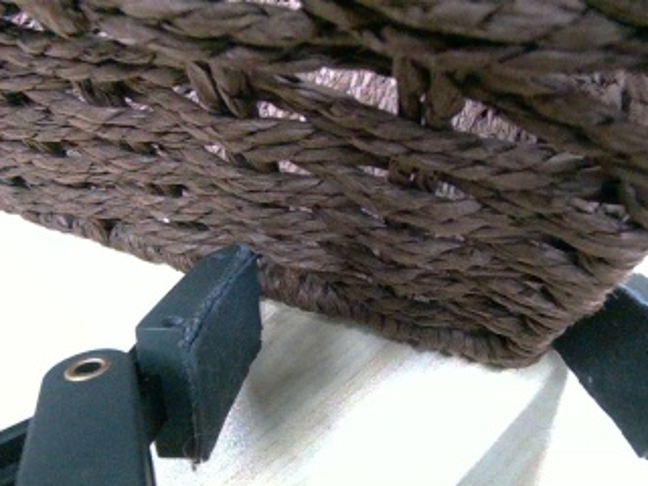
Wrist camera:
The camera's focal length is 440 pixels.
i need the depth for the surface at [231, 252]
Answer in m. About 0.085 m
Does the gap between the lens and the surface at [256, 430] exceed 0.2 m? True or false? False
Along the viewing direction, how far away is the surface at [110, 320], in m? About 0.115 m
